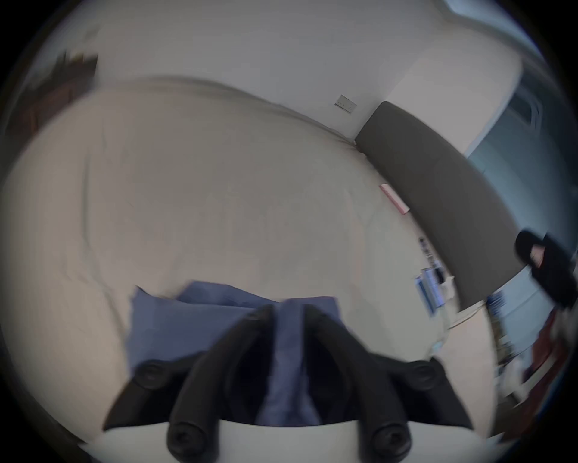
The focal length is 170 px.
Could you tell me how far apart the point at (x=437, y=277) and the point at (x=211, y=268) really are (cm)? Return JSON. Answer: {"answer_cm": 79.9}
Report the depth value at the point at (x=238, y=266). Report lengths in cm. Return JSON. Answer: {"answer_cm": 23.2}
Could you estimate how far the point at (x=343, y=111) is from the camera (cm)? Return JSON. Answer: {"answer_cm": 111.8}
